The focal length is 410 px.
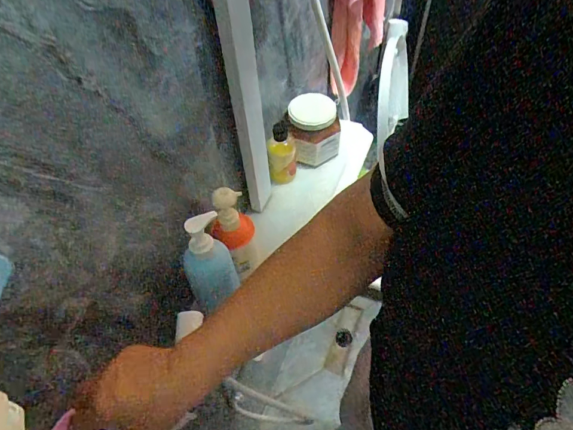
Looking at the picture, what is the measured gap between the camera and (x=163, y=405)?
0.437m

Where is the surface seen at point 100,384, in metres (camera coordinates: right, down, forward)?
(-0.191, 0.173, 0.423)

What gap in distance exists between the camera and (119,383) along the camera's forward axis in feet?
1.397

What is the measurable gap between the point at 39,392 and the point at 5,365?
0.146ft

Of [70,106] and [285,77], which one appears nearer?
[70,106]

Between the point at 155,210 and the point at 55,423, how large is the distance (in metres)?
0.239

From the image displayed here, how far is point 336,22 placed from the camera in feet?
3.240

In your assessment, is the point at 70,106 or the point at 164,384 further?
the point at 164,384

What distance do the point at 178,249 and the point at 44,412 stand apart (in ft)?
0.697

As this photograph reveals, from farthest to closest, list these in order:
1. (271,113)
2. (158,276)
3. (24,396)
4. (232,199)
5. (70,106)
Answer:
(271,113)
(232,199)
(158,276)
(24,396)
(70,106)

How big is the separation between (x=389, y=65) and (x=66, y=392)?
155.7 centimetres

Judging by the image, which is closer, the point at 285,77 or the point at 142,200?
the point at 142,200

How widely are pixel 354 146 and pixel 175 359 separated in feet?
2.037

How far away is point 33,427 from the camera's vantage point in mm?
416

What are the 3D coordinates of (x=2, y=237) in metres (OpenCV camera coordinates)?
(-0.213, 0.017, 0.309)

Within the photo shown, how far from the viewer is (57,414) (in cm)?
42.1

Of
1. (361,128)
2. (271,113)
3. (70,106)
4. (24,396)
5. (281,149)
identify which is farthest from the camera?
(271,113)

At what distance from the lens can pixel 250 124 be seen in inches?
42.22

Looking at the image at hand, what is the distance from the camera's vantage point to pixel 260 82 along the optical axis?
0.877m

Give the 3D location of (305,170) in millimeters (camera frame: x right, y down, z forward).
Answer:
(39, -94, 856)

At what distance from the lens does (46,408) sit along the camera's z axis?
417 mm

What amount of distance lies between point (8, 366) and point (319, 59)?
0.940m

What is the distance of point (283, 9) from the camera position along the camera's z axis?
2.346 feet
